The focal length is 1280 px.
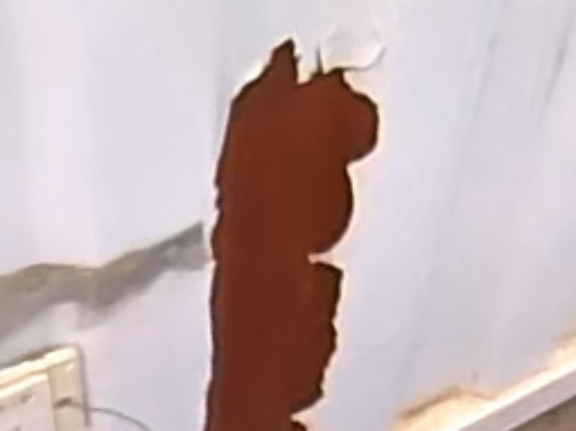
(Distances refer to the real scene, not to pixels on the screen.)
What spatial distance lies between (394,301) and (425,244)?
4.8cm

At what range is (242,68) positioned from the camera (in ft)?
2.007

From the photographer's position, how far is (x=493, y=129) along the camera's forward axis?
0.776m

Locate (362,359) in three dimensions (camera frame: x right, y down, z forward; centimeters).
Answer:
(5.2, 10.0, 88.7)

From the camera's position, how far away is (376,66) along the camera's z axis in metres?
0.646

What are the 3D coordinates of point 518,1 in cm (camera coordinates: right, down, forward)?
(12.2, -11.4, 67.5)

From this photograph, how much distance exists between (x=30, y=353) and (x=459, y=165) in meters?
0.282

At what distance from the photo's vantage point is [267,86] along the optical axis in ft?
2.109

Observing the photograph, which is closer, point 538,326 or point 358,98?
point 358,98

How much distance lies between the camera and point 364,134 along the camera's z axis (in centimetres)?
68.9

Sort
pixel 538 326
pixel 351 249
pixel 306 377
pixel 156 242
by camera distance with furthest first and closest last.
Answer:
pixel 538 326
pixel 306 377
pixel 351 249
pixel 156 242

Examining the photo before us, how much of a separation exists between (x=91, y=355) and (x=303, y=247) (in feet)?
0.468

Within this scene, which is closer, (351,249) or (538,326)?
(351,249)

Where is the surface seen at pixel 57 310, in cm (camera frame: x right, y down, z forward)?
(-12.0, 4.9, 66.9)

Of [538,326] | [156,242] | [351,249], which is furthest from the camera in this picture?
[538,326]

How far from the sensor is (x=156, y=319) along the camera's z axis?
69.5 cm

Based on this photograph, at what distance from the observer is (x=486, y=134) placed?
30.35 inches

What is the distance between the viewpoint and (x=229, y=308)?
2.443ft

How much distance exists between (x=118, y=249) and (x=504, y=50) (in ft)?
0.806

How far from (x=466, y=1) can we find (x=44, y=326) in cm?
27.5

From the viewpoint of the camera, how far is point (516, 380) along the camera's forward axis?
3.509 feet

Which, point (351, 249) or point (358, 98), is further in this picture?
point (351, 249)

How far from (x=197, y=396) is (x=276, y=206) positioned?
14.1cm
